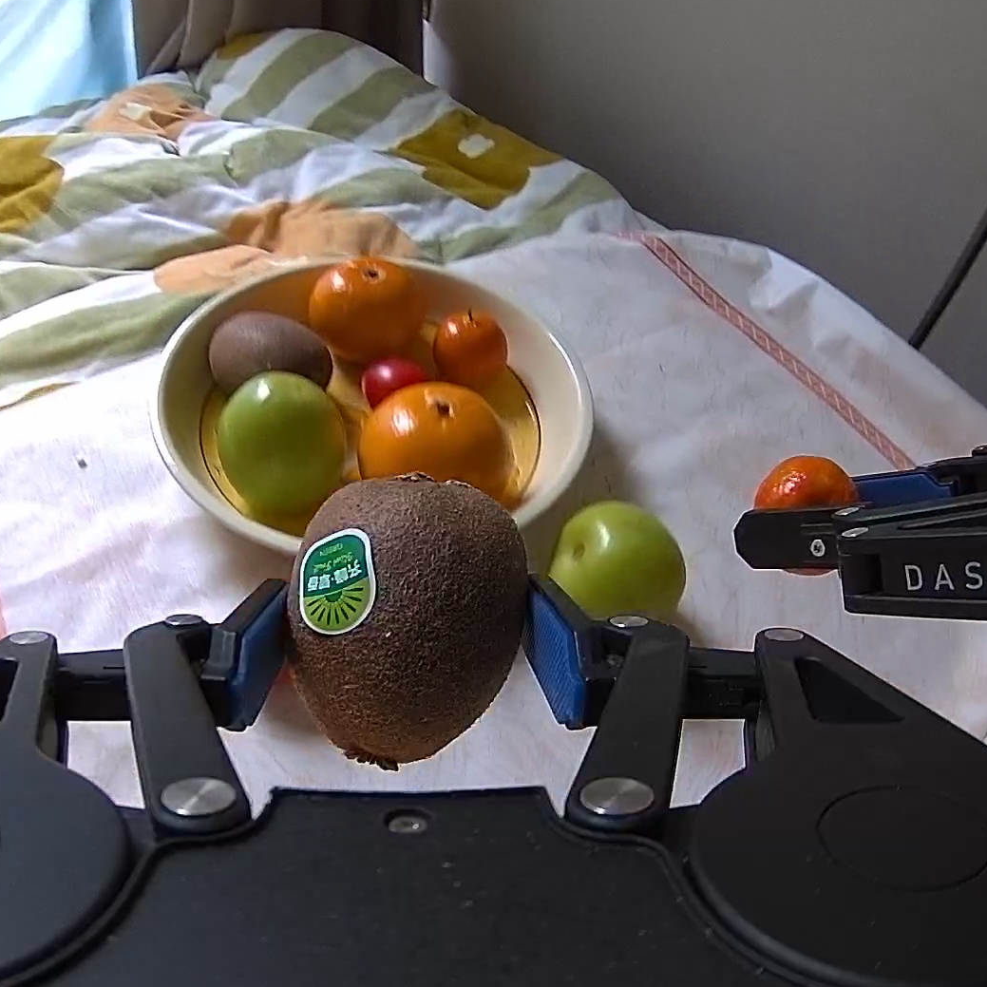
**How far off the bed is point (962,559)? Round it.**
Measured up from the bed, point (962,559) is at 16 cm.

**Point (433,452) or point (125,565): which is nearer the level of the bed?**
The one that's lower is point (125,565).

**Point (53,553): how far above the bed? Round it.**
Relative to the bed, the height of point (53,553) is 0 cm.

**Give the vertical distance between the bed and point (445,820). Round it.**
Measured up from the bed, point (445,820) is at 18 cm.

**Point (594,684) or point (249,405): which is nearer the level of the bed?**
The one that's lower is point (249,405).

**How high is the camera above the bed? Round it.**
The camera is 25 cm above the bed.

